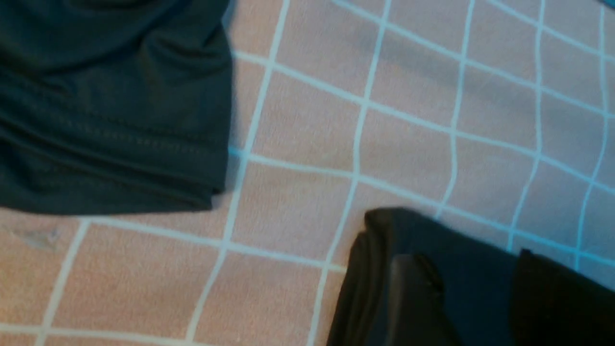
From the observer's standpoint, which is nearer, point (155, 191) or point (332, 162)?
point (155, 191)

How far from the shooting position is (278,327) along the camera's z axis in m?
0.171

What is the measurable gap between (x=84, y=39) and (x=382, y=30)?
0.127 m

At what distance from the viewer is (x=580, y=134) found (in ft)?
0.802

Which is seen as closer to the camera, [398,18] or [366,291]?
[366,291]

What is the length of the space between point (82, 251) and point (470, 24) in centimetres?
20.7

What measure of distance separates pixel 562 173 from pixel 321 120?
14.1cm

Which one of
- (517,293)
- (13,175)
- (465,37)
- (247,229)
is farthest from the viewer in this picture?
(465,37)

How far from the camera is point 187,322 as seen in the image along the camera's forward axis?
0.160 metres

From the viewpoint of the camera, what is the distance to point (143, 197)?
15.7 centimetres

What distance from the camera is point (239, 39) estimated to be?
179 mm

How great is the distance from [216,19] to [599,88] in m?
0.223

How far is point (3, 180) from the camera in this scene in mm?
138

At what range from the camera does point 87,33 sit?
0.502 feet

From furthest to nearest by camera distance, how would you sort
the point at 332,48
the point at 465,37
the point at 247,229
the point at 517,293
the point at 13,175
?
the point at 465,37, the point at 332,48, the point at 247,229, the point at 13,175, the point at 517,293

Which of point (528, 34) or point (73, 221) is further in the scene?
point (528, 34)

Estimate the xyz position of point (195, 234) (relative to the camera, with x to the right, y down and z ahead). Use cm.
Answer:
(-4.3, 2.1, 16.4)

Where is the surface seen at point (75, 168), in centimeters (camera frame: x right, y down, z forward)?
(-8.1, -0.3, 15.1)

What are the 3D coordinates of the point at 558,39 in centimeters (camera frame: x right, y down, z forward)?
(14.2, -7.9, 24.8)

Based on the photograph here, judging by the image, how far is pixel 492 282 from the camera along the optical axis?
0.648 feet

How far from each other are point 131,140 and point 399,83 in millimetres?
122

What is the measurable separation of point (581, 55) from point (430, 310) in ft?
0.764

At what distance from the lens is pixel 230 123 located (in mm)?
169
